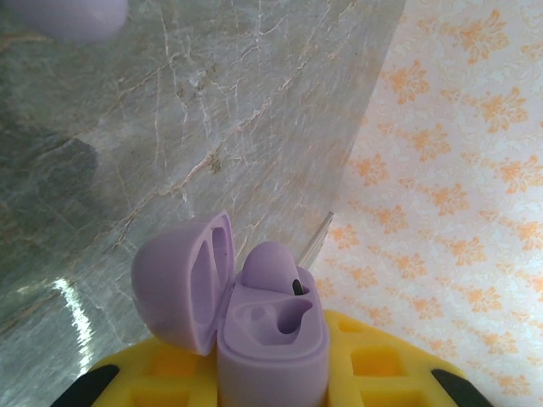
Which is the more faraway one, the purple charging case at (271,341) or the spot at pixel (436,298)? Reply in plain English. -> That's the spot at pixel (436,298).
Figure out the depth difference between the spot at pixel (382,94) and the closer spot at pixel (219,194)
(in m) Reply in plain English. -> 0.342 m more distance.
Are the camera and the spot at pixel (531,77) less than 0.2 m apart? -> No.
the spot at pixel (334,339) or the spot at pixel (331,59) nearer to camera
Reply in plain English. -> It's the spot at pixel (334,339).
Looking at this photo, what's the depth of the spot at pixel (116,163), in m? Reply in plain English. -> Roughly 0.083 m from the viewpoint.
